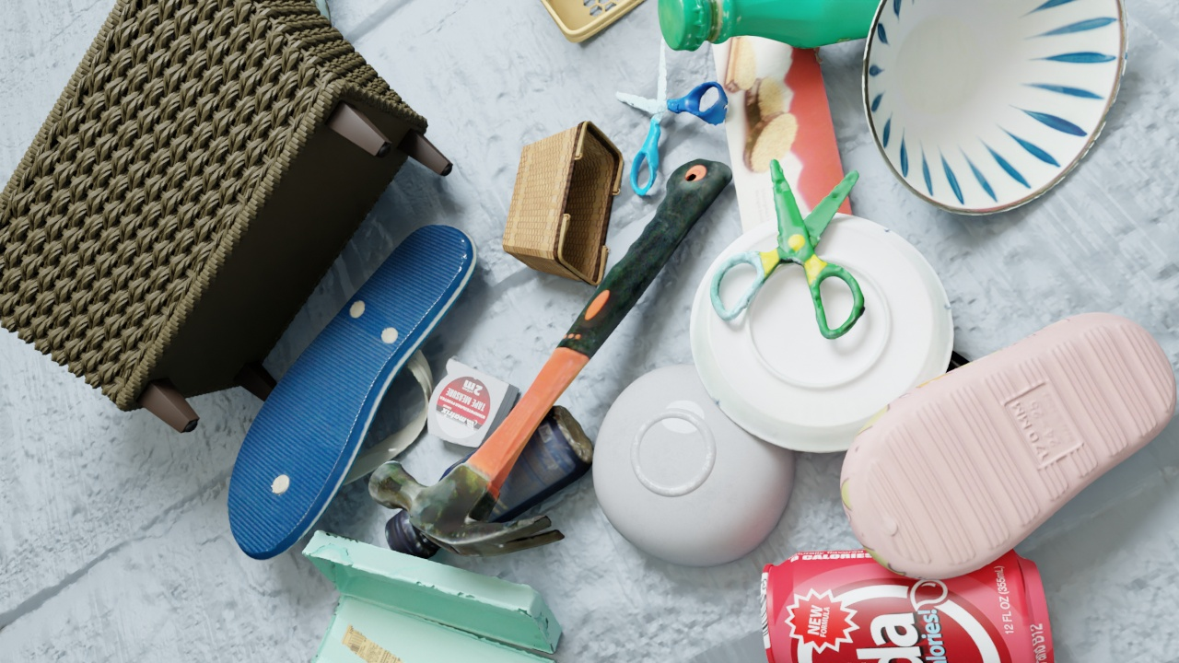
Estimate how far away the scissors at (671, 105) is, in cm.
64.0
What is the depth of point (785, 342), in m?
0.51
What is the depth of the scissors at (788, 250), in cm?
52.2
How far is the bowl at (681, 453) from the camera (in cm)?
54.8
